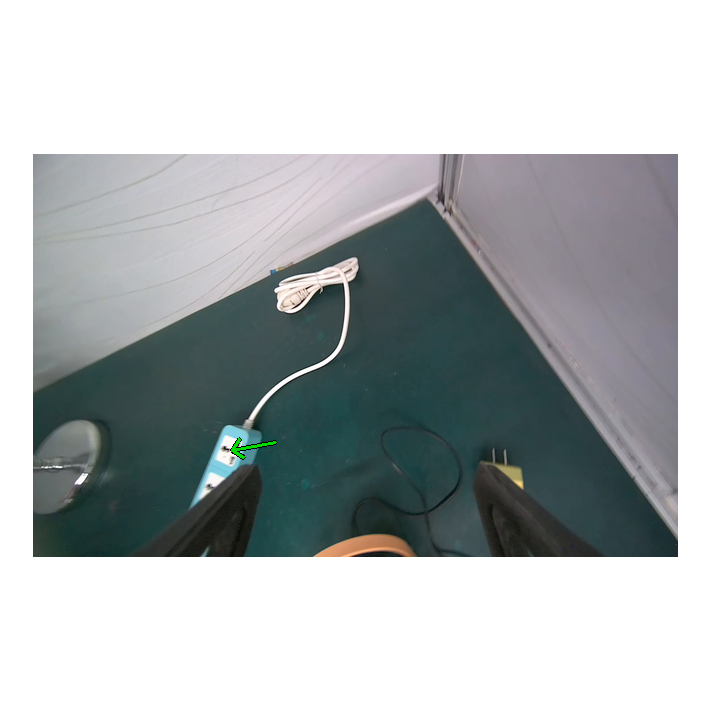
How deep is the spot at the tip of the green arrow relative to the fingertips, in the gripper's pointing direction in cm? 18.4 centimeters forward.
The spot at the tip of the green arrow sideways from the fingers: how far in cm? 19.6 centimeters to the left, approximately.
